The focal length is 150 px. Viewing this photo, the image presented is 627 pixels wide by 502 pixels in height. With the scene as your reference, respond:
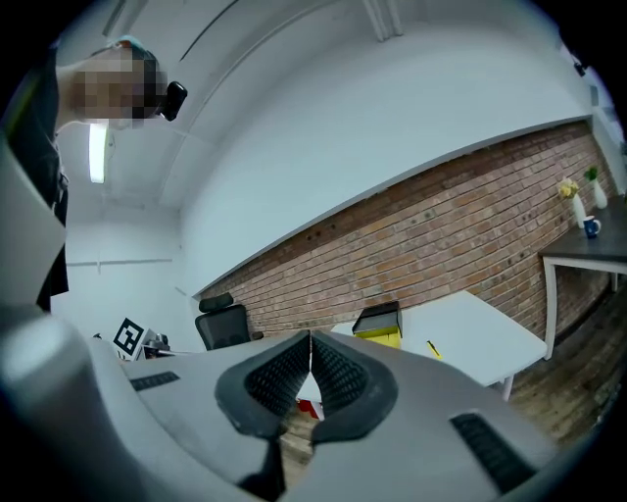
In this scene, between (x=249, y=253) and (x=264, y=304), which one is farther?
(x=264, y=304)

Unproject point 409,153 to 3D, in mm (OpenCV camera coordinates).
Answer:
(486, -515, 591)

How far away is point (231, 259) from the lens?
4.153 feet

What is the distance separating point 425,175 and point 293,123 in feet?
3.338

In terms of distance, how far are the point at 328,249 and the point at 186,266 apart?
2.386 meters

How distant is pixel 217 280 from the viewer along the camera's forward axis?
4.887ft

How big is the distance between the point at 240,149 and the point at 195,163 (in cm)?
100.9

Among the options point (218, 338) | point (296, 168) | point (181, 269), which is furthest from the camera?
point (181, 269)

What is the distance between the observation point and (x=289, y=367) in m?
0.082

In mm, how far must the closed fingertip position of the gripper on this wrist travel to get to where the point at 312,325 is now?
1028

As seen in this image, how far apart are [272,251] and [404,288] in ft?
3.227

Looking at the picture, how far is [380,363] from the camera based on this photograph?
61mm

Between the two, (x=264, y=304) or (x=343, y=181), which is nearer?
(x=343, y=181)

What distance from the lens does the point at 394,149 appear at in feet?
2.056

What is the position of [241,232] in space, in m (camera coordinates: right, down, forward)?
(-0.625, -0.187, 1.188)

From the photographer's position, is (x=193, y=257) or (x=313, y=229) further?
(x=193, y=257)

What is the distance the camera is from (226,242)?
4.279ft

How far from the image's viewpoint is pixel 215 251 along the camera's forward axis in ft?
4.691

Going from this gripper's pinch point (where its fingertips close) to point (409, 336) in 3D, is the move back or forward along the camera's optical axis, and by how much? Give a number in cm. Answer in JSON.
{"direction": "forward", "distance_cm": 35.9}

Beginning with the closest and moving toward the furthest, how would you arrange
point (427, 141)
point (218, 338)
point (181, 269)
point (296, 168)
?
1. point (427, 141)
2. point (296, 168)
3. point (218, 338)
4. point (181, 269)

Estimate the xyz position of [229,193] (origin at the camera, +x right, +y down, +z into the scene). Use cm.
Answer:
(-83.8, -60.4, 129.0)

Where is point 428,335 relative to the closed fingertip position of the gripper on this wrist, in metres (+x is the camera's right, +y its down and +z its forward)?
(0.415, 0.237, 0.307)

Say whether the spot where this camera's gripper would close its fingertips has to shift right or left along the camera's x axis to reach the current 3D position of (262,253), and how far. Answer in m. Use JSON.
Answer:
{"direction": "left", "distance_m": 0.411}

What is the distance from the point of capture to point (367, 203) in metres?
0.836

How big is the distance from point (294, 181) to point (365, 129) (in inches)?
21.62

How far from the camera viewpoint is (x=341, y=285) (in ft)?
3.021

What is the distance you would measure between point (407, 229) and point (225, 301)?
1.615 m
